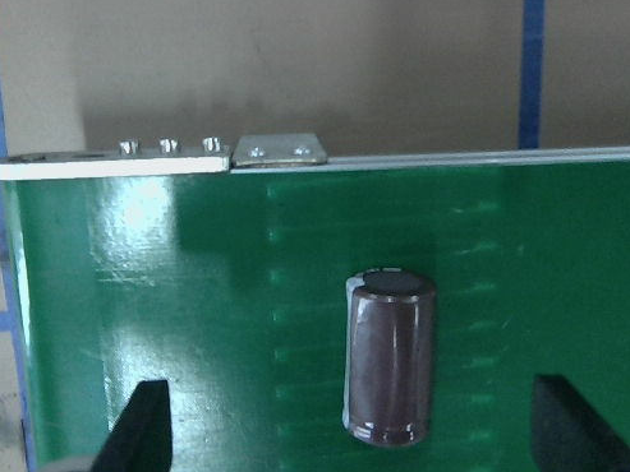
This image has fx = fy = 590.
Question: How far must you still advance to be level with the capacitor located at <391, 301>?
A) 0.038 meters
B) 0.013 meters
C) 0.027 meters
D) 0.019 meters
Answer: A

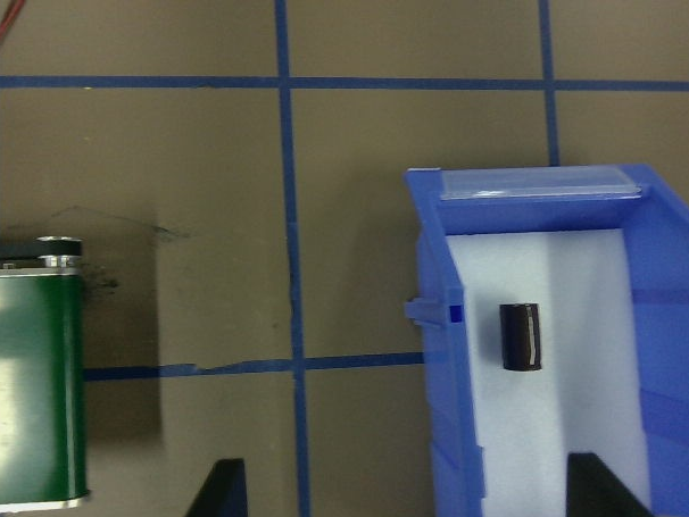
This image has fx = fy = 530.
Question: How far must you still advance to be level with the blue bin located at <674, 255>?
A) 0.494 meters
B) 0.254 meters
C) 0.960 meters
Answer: B

